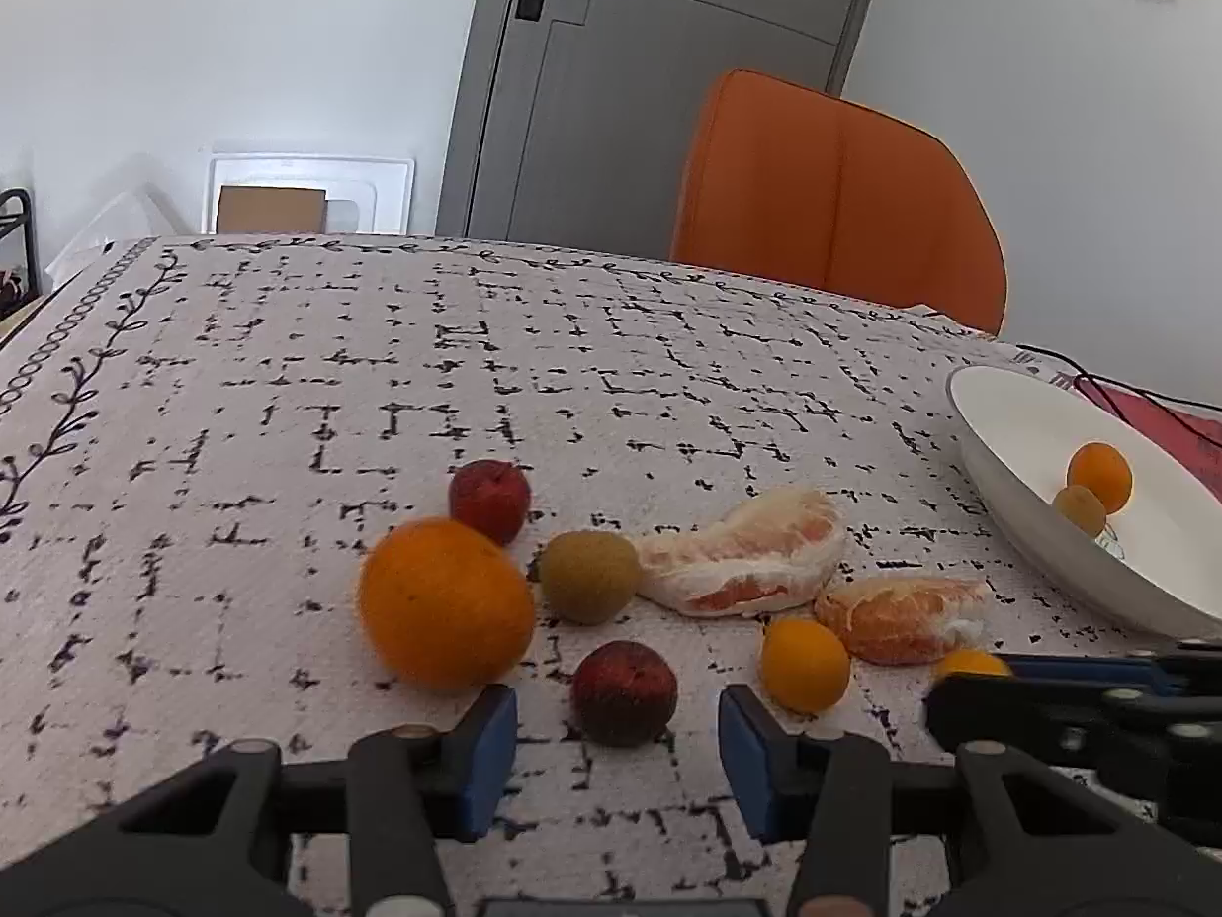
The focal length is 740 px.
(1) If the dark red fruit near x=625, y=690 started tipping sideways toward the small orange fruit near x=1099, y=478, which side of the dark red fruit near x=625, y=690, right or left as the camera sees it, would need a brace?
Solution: right
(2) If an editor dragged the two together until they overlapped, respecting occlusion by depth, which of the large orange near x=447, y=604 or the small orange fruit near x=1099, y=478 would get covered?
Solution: the small orange fruit
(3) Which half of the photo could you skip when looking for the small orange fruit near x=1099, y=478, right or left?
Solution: left
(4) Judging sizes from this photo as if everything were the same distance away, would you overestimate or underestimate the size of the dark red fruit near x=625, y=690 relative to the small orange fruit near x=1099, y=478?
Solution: overestimate
